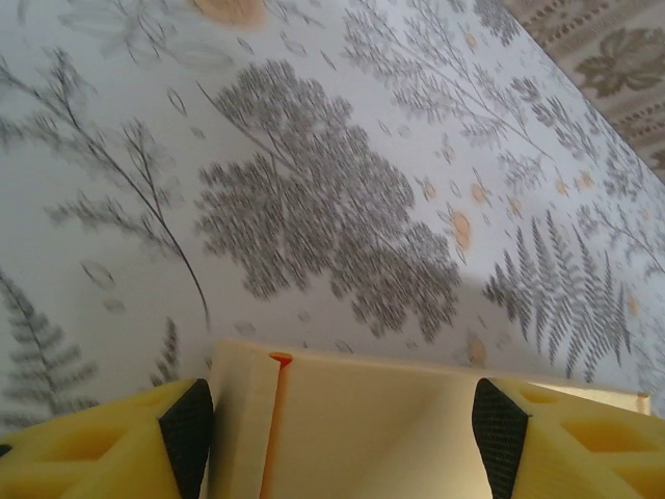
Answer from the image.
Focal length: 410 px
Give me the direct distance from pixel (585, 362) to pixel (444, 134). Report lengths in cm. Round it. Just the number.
16
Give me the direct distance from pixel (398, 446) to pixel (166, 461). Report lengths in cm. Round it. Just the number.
5
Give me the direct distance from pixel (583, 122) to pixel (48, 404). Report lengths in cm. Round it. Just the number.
36
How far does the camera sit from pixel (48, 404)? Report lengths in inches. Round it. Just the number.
4
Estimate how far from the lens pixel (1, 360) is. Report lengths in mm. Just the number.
94
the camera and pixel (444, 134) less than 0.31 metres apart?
yes
